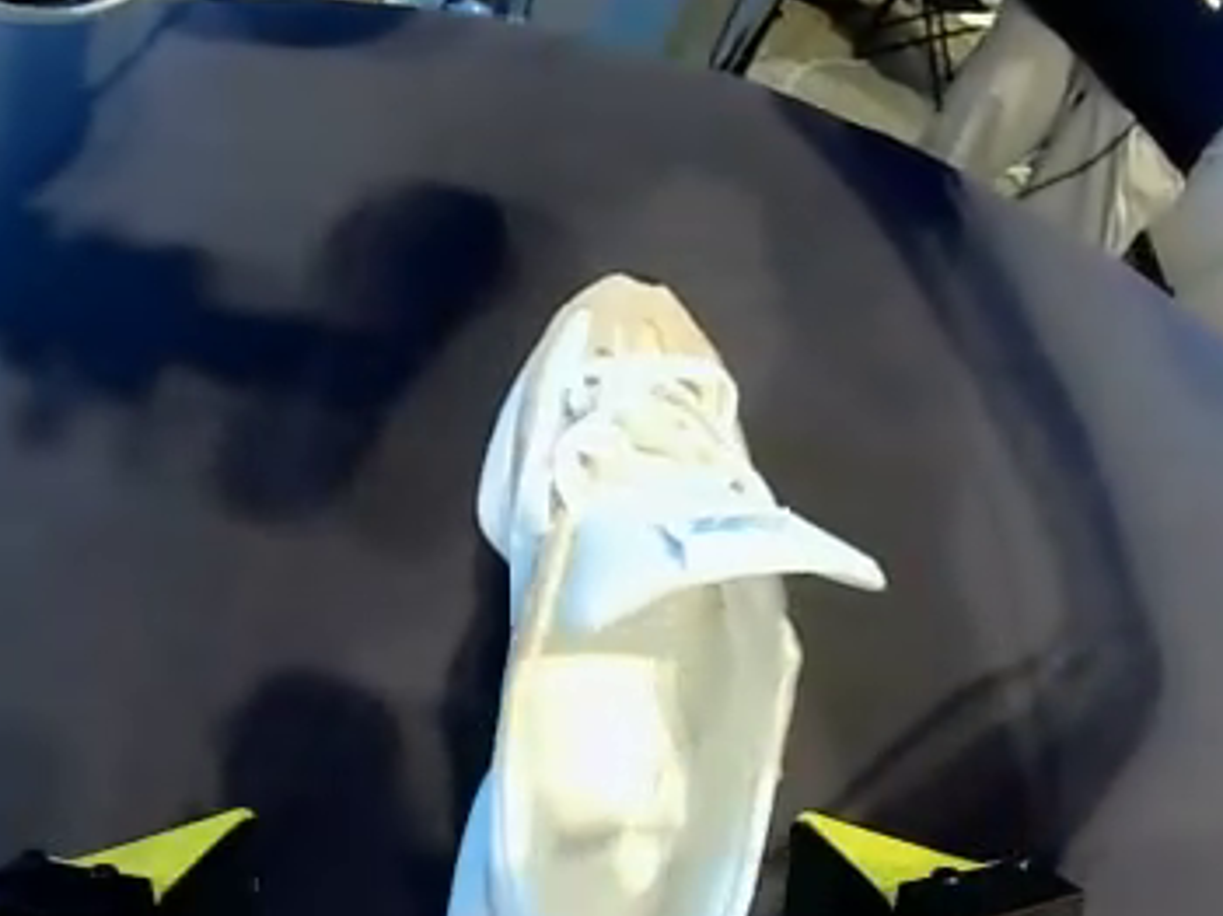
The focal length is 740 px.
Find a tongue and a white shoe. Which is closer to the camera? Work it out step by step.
Tongue: pixel (627, 561), depth ≈ 16.6 cm
White shoe: pixel (613, 844), depth ≈ 24.8 cm
Compare the depths: 16.6 < 24.8
Closer to the camera: tongue
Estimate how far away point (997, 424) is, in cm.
38.5
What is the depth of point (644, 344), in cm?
26.8
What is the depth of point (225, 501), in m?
0.297
